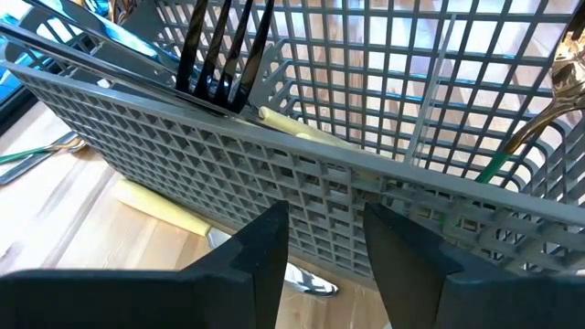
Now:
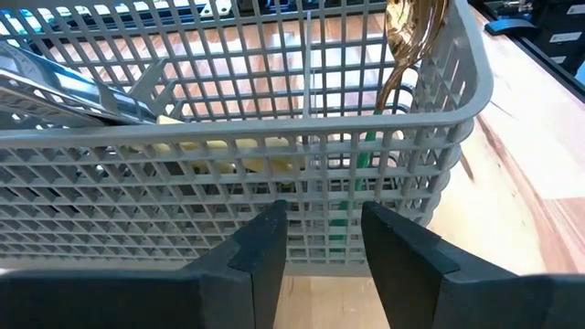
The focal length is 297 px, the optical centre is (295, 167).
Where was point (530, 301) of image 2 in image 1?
on the gripper
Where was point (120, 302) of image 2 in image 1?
on the gripper
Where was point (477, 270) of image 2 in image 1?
on the gripper
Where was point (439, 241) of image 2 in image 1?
on the gripper
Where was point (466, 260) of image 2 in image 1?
on the gripper
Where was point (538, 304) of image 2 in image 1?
on the gripper
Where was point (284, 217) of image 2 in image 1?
on the gripper
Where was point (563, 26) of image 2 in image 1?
out of view
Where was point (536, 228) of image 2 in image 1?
out of view
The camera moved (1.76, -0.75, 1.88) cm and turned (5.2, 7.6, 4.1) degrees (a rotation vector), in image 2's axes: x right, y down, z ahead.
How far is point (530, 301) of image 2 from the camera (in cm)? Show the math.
Match in image 1: it moves with the camera, so can't triangulate
Depth ≈ 3.8 cm
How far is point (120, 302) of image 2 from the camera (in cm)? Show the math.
Match in image 1: it moves with the camera, so can't triangulate
Depth ≈ 3.5 cm
